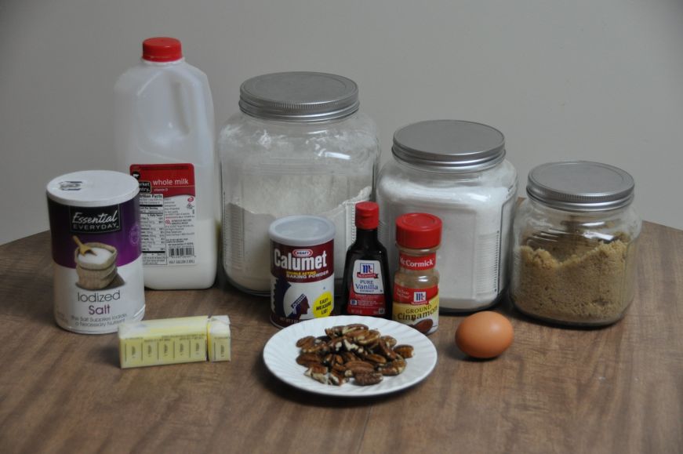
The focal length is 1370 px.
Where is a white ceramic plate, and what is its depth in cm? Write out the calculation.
Pixel: (295, 372)
Edges: (263, 354), (436, 357)
Size in the image = √((436 - 263)² + (357 - 354)²) = 173 px
True size ≈ 15.7 cm
Depth = focal length · true size / size in the image = 1370 · 15.7 / 173 = 124.3 cm
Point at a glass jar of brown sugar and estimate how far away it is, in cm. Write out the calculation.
Pixel: (575, 244)
Edges: (568, 324), (583, 162)
Size in the image = √((583 - 568)² + (324 - 162)²) = 163 px
True size ≈ 15.5 cm
Depth = focal length · true size / size in the image = 1370 · 15.5 / 163 = 130.3 cm
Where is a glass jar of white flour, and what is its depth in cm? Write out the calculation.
Pixel: (292, 166)
Edges: (238, 287), (332, 75)
Size in the image = √((332 - 238)² + (287 - 75)²) = 232 px
True size ≈ 22.8 cm
Depth = focal length · true size / size in the image = 1370 · 22.8 / 232 = 134.6 cm
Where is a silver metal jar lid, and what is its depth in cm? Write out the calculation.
Pixel: (299, 96)
Edges: (241, 96), (357, 96)
Size in the image = 357 - 241 = 116 px
True size ≈ 11.4 cm
Depth = focal length · true size / size in the image = 1370 · 11.4 / 116 = 134.6 cm
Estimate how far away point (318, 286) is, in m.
1.302
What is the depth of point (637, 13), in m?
1.733
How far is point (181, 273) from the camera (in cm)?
139.2
